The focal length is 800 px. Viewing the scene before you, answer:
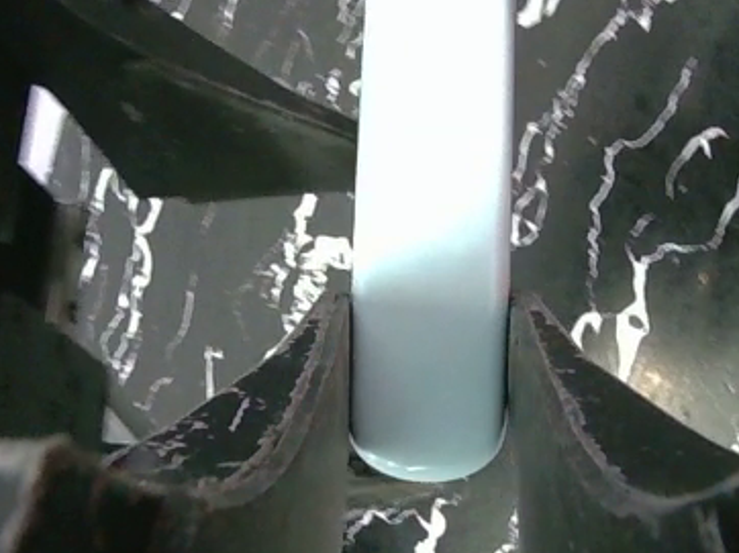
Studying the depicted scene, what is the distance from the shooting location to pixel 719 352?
0.25m

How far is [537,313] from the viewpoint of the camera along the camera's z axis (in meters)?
0.13

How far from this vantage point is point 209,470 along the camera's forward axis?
0.246 ft

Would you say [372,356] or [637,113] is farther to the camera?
[637,113]

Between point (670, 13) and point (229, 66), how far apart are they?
157 mm

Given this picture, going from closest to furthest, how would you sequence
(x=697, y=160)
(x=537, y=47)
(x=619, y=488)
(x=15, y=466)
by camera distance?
(x=15, y=466), (x=619, y=488), (x=697, y=160), (x=537, y=47)

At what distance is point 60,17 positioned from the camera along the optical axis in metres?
0.16

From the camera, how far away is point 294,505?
0.07 metres

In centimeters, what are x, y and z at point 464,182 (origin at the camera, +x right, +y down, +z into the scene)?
(1.7, -1.6, 13.8)

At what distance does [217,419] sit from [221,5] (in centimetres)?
35.5

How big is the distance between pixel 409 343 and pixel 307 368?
0.04 metres

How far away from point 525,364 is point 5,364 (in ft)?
0.35

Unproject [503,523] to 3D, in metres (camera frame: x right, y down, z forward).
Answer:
(0.052, 0.096, 0.315)

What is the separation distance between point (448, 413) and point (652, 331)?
15.5 cm

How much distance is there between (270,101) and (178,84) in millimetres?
21

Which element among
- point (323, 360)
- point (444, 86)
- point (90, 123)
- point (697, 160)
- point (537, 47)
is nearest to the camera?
point (323, 360)

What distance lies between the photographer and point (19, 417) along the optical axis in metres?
0.17

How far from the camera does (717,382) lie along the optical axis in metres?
0.26

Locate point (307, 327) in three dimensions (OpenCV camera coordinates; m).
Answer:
(-0.009, 0.008, 0.126)

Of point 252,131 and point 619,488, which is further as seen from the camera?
point 252,131

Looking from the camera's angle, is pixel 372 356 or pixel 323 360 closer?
pixel 323 360

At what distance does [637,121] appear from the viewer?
0.27m

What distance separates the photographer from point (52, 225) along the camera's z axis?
205mm
